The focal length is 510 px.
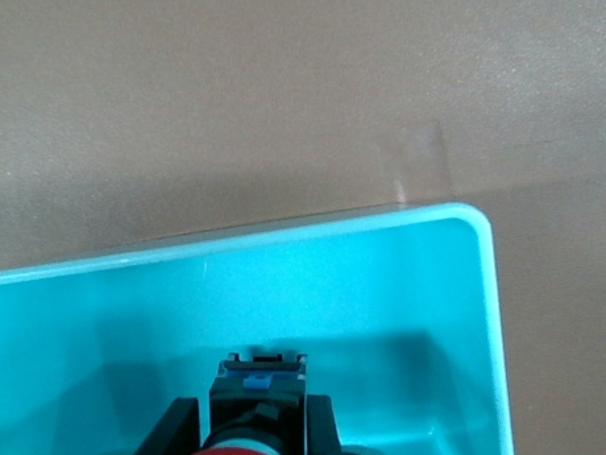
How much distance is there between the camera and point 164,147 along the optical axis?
19.0cm

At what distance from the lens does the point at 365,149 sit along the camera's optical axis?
186 mm

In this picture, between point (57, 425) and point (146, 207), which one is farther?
point (146, 207)

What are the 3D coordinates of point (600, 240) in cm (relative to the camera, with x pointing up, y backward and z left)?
(-0.5, -18.9, -10.8)

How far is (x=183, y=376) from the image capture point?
20.2 centimetres

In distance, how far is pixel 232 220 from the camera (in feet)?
0.64

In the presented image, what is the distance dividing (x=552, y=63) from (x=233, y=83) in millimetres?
111

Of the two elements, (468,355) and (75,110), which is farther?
(75,110)

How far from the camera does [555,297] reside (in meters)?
0.19

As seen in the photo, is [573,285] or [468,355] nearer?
[468,355]

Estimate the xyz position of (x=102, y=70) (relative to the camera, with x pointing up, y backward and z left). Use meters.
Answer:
(0.058, -0.186, 0.074)

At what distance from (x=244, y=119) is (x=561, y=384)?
157mm

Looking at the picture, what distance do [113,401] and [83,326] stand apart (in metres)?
0.04

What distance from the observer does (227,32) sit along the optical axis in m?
0.18

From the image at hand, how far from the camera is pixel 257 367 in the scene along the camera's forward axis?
6.28 inches

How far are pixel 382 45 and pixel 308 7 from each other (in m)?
0.03

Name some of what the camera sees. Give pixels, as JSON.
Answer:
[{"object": "cyan box", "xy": [187, 264]}]

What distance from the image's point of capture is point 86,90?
0.19 meters
